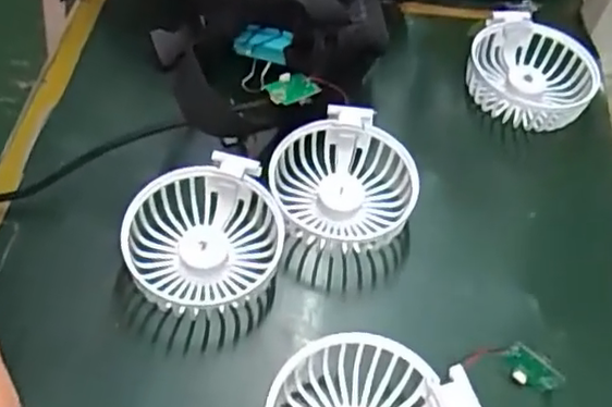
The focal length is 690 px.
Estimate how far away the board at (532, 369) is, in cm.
36.0
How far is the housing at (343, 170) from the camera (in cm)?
42.9
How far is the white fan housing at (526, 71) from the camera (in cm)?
50.3
